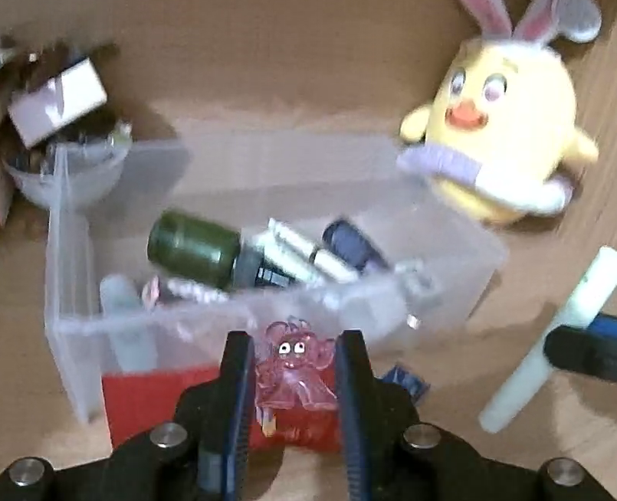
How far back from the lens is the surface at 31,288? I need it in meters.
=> 0.279
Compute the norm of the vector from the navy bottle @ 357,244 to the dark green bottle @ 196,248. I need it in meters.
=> 0.114
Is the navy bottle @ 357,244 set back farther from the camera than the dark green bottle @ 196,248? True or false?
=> True
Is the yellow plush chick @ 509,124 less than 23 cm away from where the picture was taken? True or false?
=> False
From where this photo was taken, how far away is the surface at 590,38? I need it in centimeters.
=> 37.2
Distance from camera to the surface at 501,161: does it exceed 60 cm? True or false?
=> False
